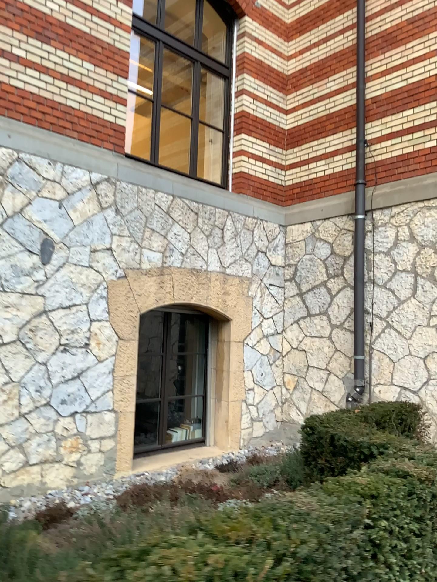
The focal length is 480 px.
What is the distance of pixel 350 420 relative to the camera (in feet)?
10.7

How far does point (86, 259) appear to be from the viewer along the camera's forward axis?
444 cm

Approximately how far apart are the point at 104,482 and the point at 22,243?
87.6 inches

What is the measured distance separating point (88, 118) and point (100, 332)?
2052mm

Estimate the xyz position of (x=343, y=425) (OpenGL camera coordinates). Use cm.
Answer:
(81, -90, -309)

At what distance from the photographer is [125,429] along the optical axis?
15.1 feet

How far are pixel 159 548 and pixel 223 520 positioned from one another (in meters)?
0.24

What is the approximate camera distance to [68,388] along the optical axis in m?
4.25

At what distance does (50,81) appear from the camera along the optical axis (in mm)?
4375

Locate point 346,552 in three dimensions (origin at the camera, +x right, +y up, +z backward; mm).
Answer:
(439, -917, -1650)

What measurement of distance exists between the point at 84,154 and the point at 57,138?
0.91 ft

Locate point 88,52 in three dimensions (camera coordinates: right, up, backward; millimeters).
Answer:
(-1257, 2271, -4707)

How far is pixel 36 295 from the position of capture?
4.09 metres

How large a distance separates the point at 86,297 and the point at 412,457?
3.06 meters

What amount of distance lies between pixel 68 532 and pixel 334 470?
1.70 m

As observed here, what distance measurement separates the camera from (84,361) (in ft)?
14.4

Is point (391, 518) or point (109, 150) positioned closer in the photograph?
point (391, 518)

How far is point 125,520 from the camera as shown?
272cm

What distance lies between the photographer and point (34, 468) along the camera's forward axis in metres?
4.00
